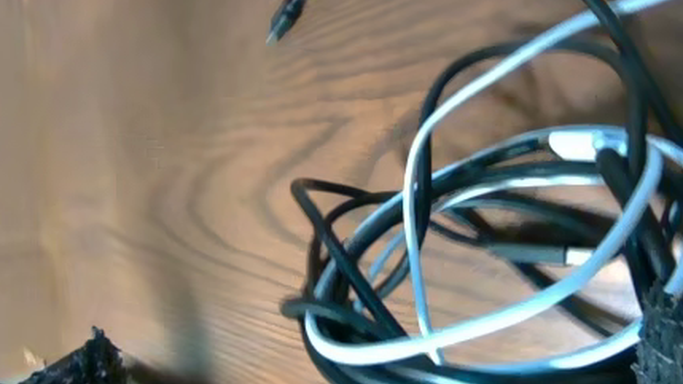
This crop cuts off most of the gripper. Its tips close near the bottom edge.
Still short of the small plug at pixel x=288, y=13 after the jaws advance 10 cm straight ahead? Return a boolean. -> True
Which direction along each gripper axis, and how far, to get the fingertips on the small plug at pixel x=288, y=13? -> Left by 4.3 cm; up by 3.5 cm; forward by 22.8 cm.
